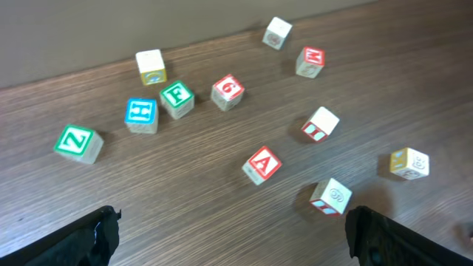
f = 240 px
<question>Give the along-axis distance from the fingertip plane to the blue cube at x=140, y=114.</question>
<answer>7.0 in</answer>
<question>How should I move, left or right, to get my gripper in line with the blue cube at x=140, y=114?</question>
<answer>Left</answer>
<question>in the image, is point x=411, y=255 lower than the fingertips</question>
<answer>Yes</answer>
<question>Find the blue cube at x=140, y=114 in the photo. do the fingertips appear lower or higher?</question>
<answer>Lower</answer>
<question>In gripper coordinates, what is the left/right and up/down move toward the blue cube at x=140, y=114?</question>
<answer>Left: 4.2 in, then down: 1.1 in</answer>
